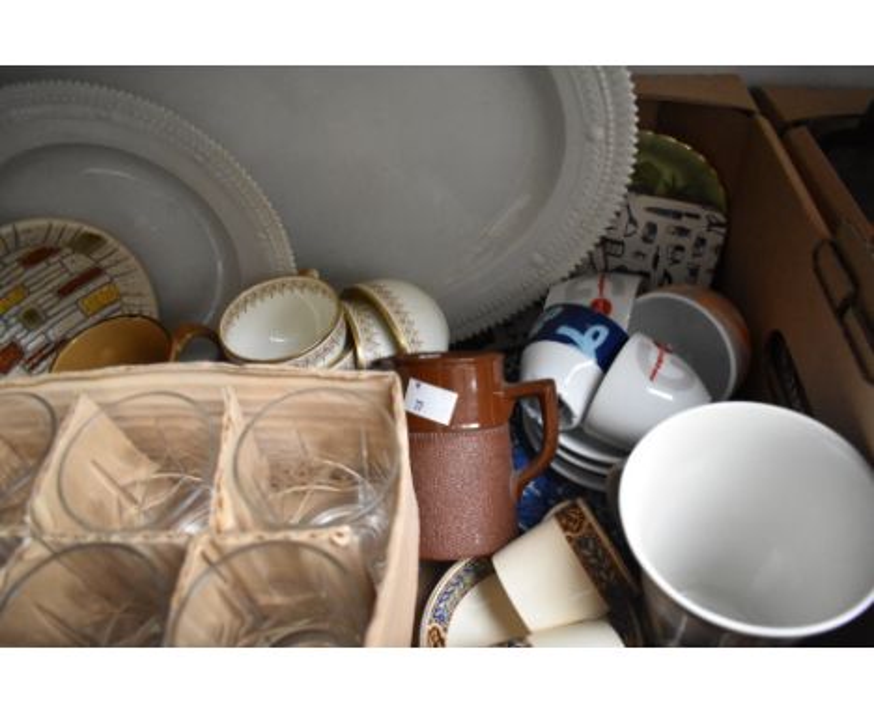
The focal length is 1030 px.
* **est. length of the brown speckled jug at column 469, row 452:** 4.8 inches
* **distance between the brown speckled jug at column 469, row 452 and the large white ceramic platter at column 460, row 176:** 8.4 inches
